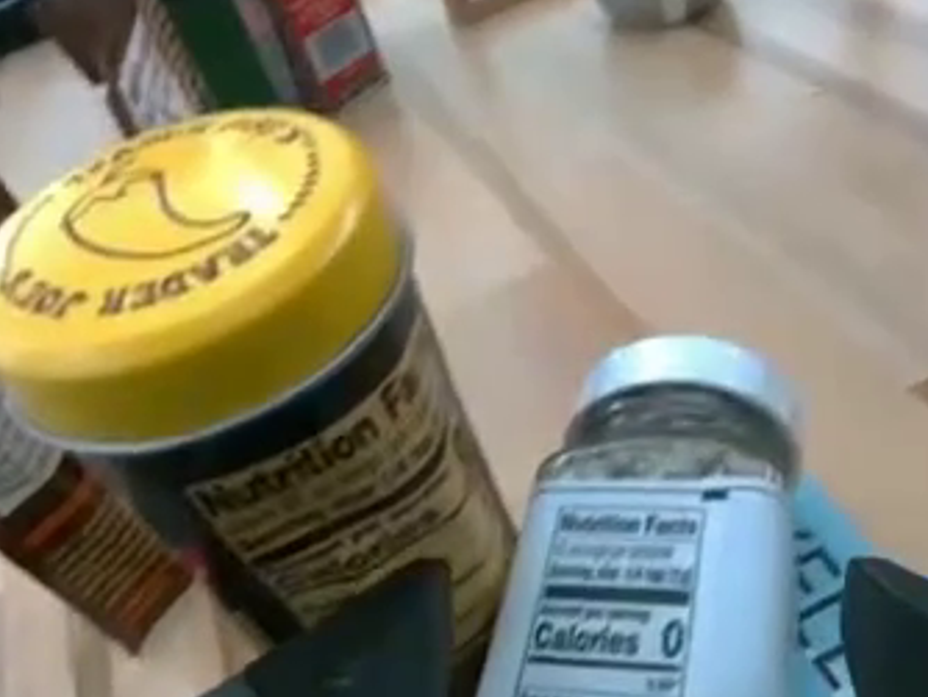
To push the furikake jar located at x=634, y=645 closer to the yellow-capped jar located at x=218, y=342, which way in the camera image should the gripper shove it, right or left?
Left

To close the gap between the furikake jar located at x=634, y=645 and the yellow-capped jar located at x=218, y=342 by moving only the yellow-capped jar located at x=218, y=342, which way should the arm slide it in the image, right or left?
Right

